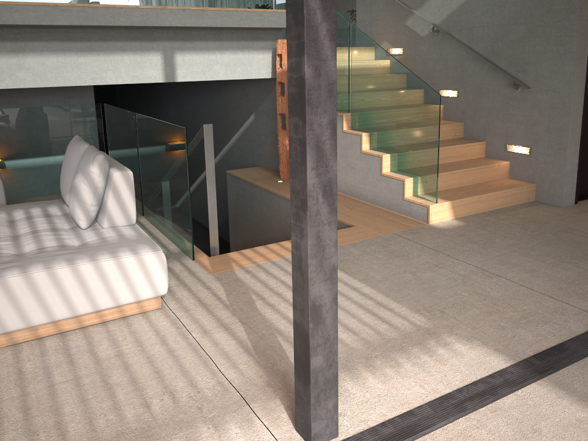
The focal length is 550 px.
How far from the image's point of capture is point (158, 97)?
11.2 m

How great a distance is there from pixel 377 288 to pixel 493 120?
3.07 m

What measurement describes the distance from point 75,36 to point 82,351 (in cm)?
363

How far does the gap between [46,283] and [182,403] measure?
1026 millimetres

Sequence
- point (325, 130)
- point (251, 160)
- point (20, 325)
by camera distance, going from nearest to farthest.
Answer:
1. point (325, 130)
2. point (20, 325)
3. point (251, 160)

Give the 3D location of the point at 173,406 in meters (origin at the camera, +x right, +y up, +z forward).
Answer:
(-0.51, -0.79, 2.42)

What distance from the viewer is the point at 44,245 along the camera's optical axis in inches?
128

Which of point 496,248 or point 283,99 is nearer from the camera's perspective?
point 496,248

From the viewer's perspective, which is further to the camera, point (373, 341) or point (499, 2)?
point (499, 2)

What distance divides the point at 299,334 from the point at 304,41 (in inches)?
41.8

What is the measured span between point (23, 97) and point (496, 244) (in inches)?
226

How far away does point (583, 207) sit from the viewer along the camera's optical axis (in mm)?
5132

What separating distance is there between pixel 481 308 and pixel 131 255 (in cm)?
202

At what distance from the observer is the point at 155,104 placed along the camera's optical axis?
1140cm

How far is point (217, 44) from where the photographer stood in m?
6.02

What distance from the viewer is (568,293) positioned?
338 cm

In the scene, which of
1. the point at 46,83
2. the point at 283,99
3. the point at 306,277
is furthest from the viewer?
the point at 283,99

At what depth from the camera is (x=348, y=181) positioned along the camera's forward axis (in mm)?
5711

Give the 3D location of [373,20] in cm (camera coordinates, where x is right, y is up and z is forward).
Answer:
(106, 265, 704)

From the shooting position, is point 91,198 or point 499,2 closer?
point 91,198

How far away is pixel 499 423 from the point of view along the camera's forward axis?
2.28 m

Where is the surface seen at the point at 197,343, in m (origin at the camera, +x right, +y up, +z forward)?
(-0.50, -0.64, 2.91)

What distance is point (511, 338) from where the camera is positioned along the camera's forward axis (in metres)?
2.88
